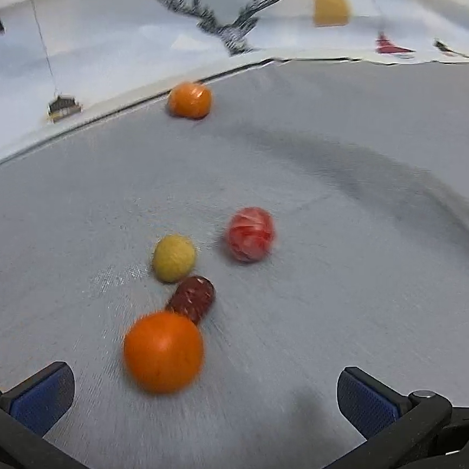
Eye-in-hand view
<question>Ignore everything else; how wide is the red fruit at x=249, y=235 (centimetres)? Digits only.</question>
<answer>2.8</answer>
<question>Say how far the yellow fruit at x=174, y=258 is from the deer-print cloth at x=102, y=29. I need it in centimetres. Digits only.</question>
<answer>33.4</answer>
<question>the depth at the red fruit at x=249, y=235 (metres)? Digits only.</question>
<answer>0.225</answer>
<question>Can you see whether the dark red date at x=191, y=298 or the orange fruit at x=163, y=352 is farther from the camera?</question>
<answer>dark red date</answer>
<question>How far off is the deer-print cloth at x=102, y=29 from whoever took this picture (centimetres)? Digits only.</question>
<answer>39.4</answer>
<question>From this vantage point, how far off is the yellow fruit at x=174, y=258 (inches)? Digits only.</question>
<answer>8.9</answer>
